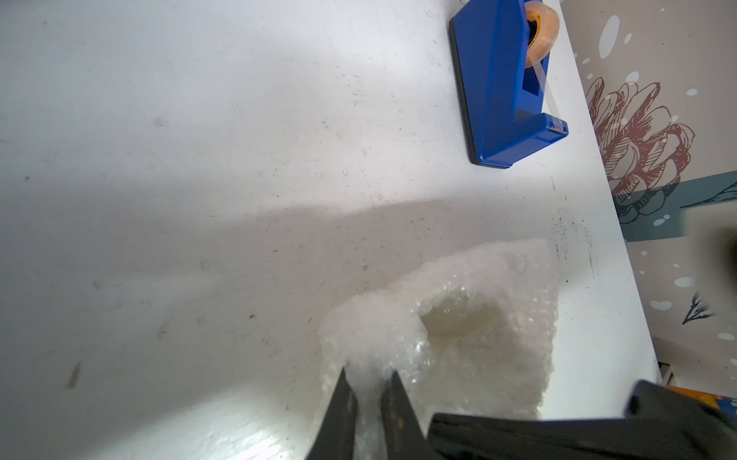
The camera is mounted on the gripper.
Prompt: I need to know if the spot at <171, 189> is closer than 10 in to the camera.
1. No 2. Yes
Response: 2. Yes

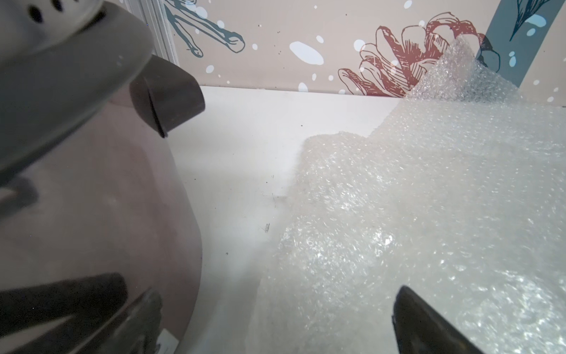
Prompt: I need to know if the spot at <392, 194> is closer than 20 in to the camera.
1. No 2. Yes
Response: 2. Yes

